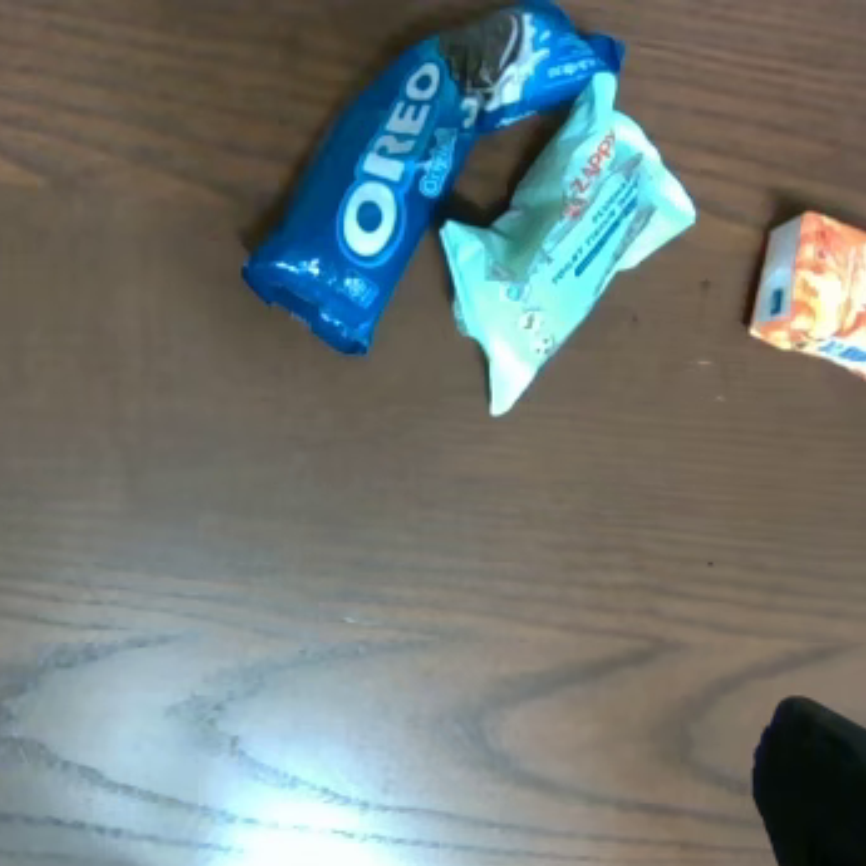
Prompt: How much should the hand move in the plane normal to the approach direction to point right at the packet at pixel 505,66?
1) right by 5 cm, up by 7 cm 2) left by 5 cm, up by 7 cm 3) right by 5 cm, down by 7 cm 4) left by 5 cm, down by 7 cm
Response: 1)

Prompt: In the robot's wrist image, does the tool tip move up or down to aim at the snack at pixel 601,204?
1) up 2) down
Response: 1)

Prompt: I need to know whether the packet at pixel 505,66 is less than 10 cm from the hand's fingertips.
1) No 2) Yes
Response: 1)

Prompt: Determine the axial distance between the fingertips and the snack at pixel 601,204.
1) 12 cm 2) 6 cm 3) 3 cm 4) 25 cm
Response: 4)

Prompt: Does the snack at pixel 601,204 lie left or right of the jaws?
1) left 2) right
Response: 2)

